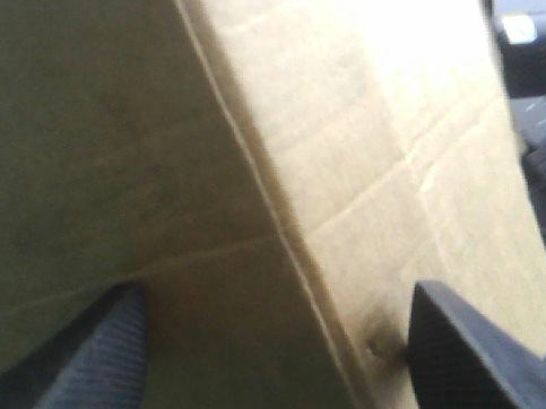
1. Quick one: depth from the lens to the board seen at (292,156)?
From the viewpoint of this photo, the board seen at (292,156) is 10.5 cm away.
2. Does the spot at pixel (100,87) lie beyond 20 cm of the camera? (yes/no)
No
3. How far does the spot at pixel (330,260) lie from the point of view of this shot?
From the viewpoint of this photo, the spot at pixel (330,260) is 10.9 cm away.
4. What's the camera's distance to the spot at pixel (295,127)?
From where the picture was taken, the spot at pixel (295,127) is about 10.8 cm away.
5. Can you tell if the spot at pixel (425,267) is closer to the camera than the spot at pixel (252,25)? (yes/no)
No
